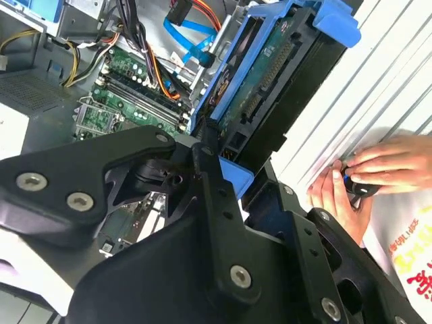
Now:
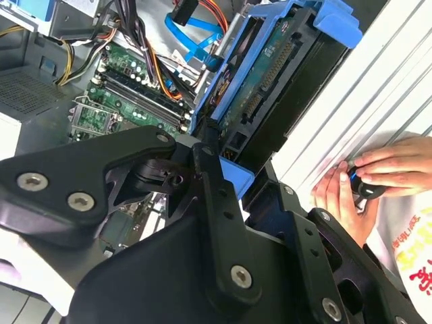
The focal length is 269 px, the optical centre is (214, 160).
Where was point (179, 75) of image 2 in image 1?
[178, 77]
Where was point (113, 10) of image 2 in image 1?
[116, 15]
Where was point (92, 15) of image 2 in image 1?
[96, 18]
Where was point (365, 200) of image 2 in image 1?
[360, 198]
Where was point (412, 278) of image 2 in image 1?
[409, 281]
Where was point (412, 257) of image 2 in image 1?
[410, 261]
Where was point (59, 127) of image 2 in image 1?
[64, 127]
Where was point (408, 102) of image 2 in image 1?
[399, 102]
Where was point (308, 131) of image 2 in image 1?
[302, 131]
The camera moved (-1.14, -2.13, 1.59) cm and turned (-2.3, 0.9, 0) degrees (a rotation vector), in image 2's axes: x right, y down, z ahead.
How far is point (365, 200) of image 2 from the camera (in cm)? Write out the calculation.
In image 1: (360, 198)
Lens distortion: small
Corrected for the turn = (360, 198) rotated by (2.3, -0.9, 0) degrees = (354, 187)
Shift in y = 187 − 200 = -13 px
Pixels from centre = 187 − 160 = 27 px
Depth = (focal length × move down − pixels from centre × move ahead) ÷ shift = (269 × (-2.13) − 27 × 1.59) ÷ (-13) = (-572.97 − 42.93) ÷ (-13) = -615.9 ÷ (-13) = 47.4 cm
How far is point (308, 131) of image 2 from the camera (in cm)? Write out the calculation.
In image 1: (302, 131)
Lens distortion: small
Corrected for the turn = (302, 131) rotated by (2.3, -0.9, 0) degrees = (298, 120)
Shift in y = 120 − 131 = -11 px
Pixels from centre = 120 − 160 = -40 px
Depth = (focal length × move down − pixels from centre × move ahead) ÷ shift = (269 × (-2.13) − (-40) × 1.59) ÷ (-11) = (-572.97 − (-63.6)) ÷ (-11) = -509.37 ÷ (-11) = 46.3 cm
